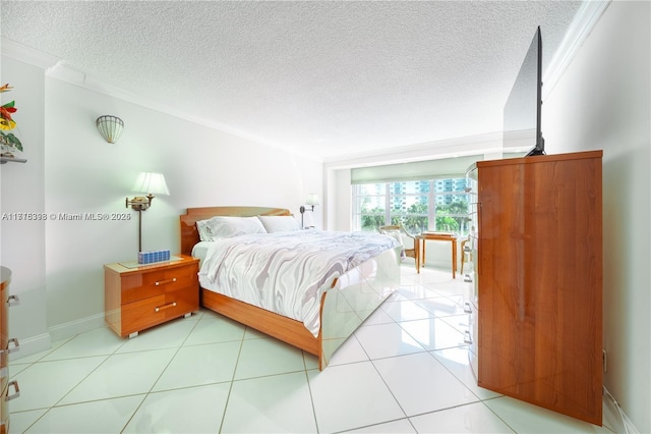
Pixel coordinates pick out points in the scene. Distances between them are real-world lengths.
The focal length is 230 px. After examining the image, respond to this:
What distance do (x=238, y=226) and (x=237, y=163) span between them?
119 cm

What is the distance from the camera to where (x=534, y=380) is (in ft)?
4.14

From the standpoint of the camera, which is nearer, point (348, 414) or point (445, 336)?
point (348, 414)

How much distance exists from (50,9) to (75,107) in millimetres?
895

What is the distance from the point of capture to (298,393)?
55.3 inches

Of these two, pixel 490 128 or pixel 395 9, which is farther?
pixel 490 128

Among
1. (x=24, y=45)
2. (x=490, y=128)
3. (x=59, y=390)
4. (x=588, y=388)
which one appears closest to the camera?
(x=588, y=388)

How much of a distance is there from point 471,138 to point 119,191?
4.83m

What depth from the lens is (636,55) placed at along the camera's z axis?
113cm

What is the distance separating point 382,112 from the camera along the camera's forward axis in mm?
2963

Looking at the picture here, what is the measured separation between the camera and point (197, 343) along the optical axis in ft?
6.32

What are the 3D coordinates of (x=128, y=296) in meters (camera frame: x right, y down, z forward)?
(-1.65, 0.67, 1.96)

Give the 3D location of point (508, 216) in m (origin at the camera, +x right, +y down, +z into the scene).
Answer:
(1.02, 0.00, 1.31)

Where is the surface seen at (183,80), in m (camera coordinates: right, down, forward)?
(-1.36, -1.30, 2.25)

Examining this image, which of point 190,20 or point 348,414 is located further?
point 190,20

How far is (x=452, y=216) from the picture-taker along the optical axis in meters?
4.75

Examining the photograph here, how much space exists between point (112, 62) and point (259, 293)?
90.6 inches

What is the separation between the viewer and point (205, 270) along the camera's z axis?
8.02ft

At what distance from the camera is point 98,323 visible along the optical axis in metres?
2.20

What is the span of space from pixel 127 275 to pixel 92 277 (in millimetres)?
587

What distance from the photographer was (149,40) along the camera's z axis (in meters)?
1.72

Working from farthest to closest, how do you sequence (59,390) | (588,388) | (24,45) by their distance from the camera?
(24,45)
(59,390)
(588,388)

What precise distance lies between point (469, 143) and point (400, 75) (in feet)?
8.05
